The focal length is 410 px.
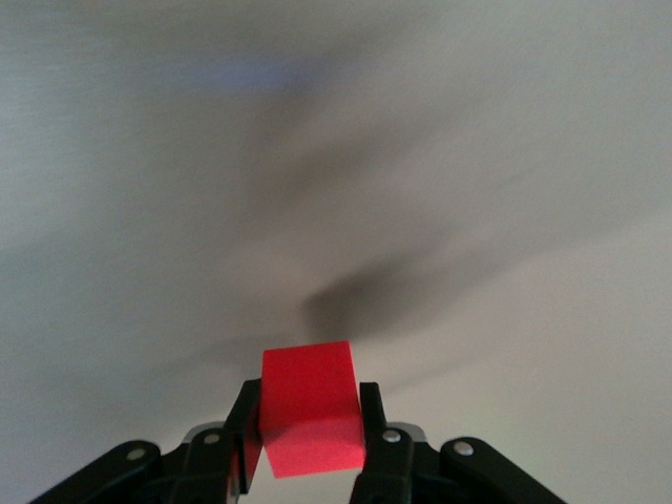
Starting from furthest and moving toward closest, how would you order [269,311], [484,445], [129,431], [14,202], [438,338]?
1. [129,431]
2. [438,338]
3. [269,311]
4. [14,202]
5. [484,445]

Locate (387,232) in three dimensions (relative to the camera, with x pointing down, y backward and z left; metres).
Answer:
(-0.008, -0.159, -0.019)

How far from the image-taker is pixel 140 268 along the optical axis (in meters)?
0.156

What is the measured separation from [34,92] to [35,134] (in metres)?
0.013

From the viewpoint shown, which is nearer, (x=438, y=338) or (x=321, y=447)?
(x=321, y=447)

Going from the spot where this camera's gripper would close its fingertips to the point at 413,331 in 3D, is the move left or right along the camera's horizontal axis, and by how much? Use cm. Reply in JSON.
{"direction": "right", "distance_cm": 4.7}

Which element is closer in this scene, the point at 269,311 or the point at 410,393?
the point at 269,311

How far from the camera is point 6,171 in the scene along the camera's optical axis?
0.128 meters

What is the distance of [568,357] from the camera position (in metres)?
0.225

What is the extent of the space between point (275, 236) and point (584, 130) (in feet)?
0.382

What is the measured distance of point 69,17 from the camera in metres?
0.105

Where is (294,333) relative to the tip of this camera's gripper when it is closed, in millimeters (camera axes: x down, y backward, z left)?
(-23, -25, 10)

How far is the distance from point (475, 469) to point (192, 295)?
12.2 cm

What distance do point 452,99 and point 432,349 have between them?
12.6 centimetres

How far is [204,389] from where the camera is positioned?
8.15 inches

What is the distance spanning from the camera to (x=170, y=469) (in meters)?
0.109

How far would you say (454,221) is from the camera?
0.159m

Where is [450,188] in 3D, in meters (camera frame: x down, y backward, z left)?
(-0.024, -0.149, -0.041)

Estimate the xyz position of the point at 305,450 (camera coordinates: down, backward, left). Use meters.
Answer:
(0.069, -0.141, 0.012)

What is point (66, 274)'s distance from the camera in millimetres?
154

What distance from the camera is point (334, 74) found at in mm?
121

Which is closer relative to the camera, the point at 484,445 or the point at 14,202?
the point at 484,445

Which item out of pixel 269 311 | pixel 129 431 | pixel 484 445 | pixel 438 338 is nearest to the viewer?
pixel 484 445

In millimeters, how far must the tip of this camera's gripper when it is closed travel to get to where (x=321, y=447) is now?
25

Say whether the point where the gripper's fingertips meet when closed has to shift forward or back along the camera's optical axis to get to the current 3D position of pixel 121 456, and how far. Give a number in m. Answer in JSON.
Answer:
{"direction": "back", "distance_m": 0.058}

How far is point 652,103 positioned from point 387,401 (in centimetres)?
18.3

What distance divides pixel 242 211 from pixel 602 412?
0.894 ft
